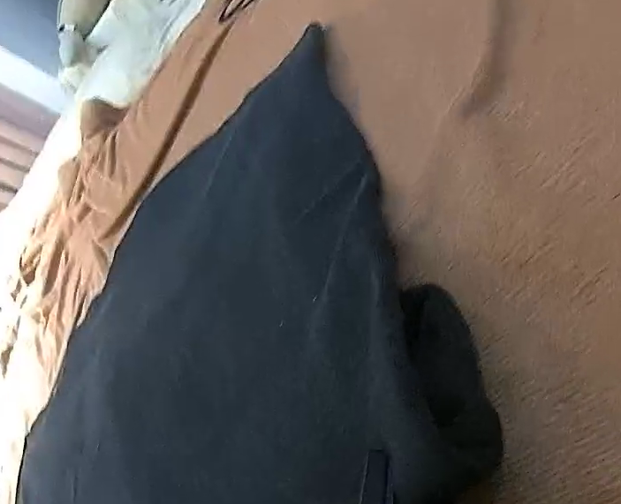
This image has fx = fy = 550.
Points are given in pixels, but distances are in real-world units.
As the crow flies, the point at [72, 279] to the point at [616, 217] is 703 mm.
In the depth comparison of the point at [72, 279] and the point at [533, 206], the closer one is the point at [533, 206].
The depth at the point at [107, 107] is 929 mm.
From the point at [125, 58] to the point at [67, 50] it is 616 mm.
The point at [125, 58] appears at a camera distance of 1132 mm.
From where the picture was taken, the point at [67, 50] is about 1576 mm away.
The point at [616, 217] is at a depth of 128 mm.
